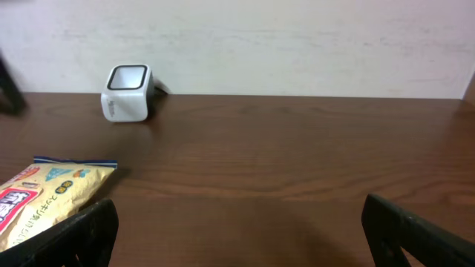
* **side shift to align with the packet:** 21.8 centimetres to the left
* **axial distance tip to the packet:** 14.6 centimetres
